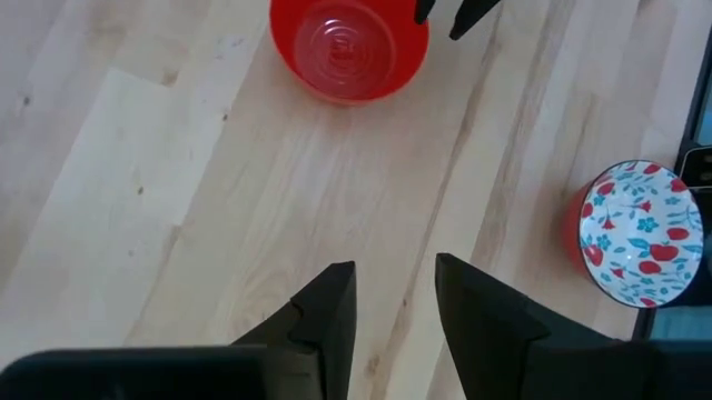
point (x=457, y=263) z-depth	10cm
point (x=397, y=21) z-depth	30cm
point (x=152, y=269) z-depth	27cm
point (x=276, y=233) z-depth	29cm
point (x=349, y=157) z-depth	30cm
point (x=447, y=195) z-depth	32cm
